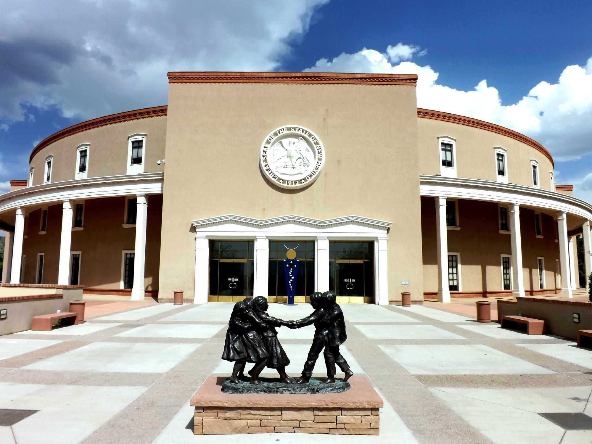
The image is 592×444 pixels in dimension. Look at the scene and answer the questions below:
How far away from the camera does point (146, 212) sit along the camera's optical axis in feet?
90.4

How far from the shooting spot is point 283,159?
24656 millimetres

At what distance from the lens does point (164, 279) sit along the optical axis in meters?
24.0

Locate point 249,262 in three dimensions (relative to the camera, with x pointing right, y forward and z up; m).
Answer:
(-2.81, 24.20, -2.50)

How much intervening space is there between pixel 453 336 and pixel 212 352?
303 inches

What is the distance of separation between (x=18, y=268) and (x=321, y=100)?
966 inches

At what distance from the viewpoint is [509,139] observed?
107ft

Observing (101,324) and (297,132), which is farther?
(297,132)

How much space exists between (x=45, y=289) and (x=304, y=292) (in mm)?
13425

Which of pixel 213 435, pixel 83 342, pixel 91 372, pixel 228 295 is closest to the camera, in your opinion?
pixel 213 435

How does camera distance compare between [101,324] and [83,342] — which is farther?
[101,324]

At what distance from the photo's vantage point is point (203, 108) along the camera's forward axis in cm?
2534

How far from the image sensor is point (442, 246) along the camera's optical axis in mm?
25875

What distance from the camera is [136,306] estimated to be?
21.5 meters

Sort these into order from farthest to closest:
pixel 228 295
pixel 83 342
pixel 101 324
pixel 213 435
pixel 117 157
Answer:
1. pixel 117 157
2. pixel 228 295
3. pixel 101 324
4. pixel 83 342
5. pixel 213 435

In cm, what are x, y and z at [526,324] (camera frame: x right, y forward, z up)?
(788, 1353, -350)

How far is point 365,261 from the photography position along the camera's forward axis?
2452 cm

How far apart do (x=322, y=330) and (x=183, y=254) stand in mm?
19638

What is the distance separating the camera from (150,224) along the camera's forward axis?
28859 mm

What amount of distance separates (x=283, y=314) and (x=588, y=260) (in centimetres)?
2993

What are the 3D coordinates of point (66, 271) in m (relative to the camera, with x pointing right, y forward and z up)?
(-15.33, 26.52, -3.32)

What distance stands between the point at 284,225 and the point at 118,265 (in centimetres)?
1386

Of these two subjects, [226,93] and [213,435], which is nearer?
[213,435]
